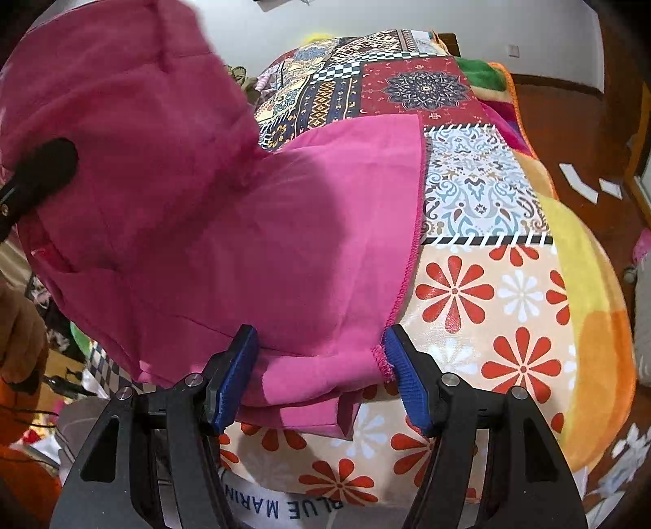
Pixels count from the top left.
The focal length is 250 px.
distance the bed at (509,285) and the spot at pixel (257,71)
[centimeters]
185.5
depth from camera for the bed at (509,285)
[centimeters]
10.3
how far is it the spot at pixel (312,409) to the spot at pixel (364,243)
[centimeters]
8.8
